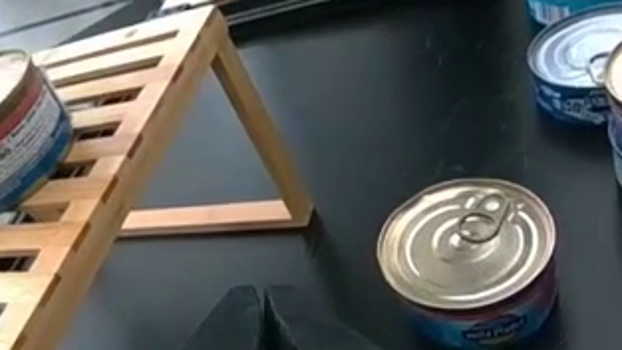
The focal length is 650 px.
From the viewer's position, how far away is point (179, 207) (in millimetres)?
521

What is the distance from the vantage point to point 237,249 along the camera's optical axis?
462 mm

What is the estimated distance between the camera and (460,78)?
51.5 centimetres

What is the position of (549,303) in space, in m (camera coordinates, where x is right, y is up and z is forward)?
(0.116, -0.064, 0.340)

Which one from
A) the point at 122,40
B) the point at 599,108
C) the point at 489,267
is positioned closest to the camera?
the point at 489,267

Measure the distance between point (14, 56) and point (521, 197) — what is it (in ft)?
0.87

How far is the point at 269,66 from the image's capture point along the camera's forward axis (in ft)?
2.08

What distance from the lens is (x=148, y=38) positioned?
1.194 feet

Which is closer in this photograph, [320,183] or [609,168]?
[609,168]

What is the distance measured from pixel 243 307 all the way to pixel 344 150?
1.347 feet

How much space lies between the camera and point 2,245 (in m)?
0.26

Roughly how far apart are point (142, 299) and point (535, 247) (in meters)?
0.27

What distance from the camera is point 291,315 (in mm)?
92

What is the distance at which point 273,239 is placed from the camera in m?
0.46

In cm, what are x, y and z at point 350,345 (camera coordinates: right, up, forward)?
(0.5, -2.1, 8.2)

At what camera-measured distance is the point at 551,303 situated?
344mm

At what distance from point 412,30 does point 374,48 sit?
3.5 centimetres

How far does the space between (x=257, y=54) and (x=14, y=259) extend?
425mm

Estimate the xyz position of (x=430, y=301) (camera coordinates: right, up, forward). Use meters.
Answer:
(0.056, -0.061, 0.324)

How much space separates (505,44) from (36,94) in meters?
0.37

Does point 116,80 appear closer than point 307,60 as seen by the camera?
Yes

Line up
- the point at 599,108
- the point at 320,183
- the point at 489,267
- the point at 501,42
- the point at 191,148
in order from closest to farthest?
the point at 489,267
the point at 599,108
the point at 320,183
the point at 501,42
the point at 191,148

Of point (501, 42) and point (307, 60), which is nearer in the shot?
point (501, 42)
